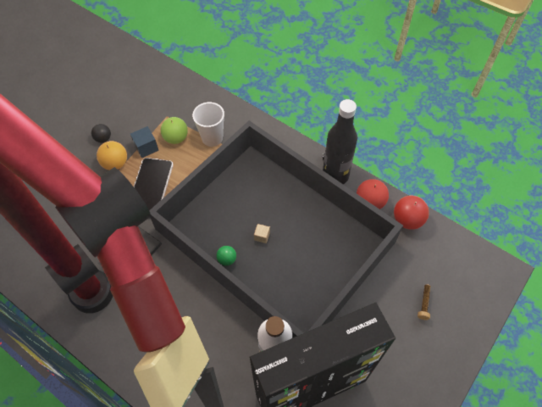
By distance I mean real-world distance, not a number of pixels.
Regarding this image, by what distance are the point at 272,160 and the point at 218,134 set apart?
0.132m

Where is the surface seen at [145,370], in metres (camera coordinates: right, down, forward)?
(-0.117, 0.155, 0.496)

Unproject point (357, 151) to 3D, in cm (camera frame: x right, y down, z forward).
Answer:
(35.6, -21.3, 218.2)

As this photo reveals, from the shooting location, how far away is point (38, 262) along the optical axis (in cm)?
107.9

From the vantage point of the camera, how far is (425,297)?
1.020 m

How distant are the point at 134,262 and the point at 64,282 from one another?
456mm

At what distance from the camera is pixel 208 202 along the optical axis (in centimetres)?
114.3

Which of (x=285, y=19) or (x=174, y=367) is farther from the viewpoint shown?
(x=285, y=19)

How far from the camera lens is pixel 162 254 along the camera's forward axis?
1.086 m

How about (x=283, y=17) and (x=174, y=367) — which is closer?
(x=174, y=367)

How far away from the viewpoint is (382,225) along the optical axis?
106.3 centimetres

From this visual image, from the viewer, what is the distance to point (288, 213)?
3.702 feet

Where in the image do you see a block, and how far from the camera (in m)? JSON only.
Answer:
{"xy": [144, 142], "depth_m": 1.175}

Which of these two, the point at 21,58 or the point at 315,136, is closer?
the point at 21,58

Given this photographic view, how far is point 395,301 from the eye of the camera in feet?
3.388

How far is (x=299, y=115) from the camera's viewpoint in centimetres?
227.7

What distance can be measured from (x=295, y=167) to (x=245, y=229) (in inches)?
6.76

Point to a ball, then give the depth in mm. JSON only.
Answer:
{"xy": [226, 255], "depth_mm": 1039}

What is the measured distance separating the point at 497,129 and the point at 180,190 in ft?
5.385
